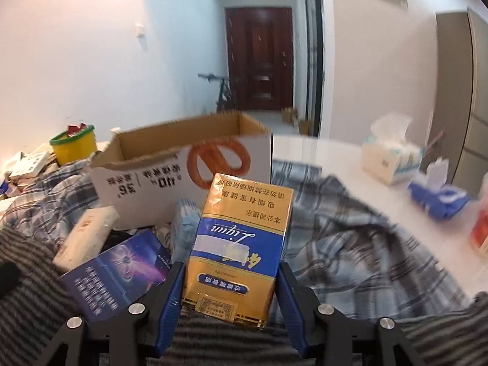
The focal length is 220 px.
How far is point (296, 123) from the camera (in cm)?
304.5
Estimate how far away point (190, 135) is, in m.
0.33
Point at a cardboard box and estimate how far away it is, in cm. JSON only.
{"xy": [149, 168], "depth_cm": 22.0}
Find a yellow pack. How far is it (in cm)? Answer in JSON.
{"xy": [233, 261], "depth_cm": 10.8}
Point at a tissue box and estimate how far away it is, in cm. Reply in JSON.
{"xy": [393, 163], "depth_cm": 30.6}
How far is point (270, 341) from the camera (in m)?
0.12
